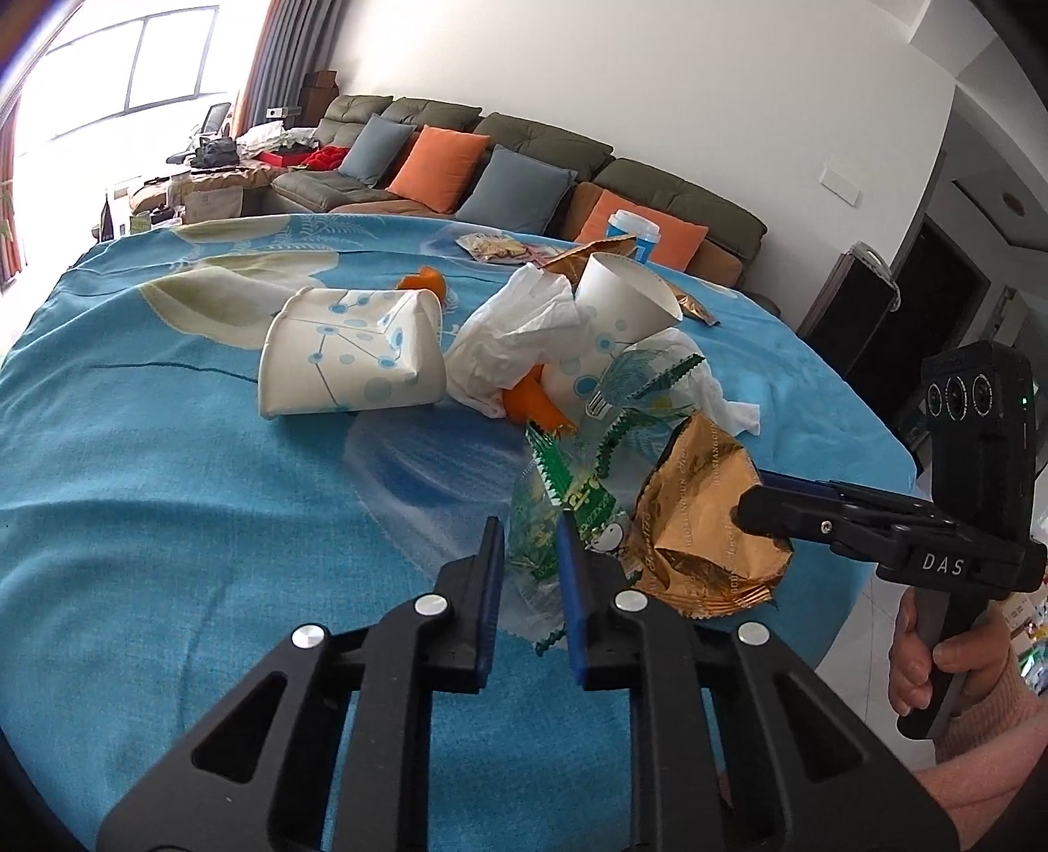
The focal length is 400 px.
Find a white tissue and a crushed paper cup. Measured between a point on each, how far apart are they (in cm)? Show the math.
White tissue: at (529, 324), depth ~ 15.8 cm
Crushed paper cup: at (340, 350), depth ~ 14.0 cm
Gap across the image ~ 7.3 cm
Depth gap = 15.8 - 14.0 = 1.8 cm
Straight-line distance = sqrt(gap across the image**2 + depth gap**2) = sqrt(7.3**2 + 1.8**2) = 7.5 cm
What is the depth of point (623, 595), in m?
0.08
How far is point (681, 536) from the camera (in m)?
0.14
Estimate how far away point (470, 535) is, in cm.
13.5
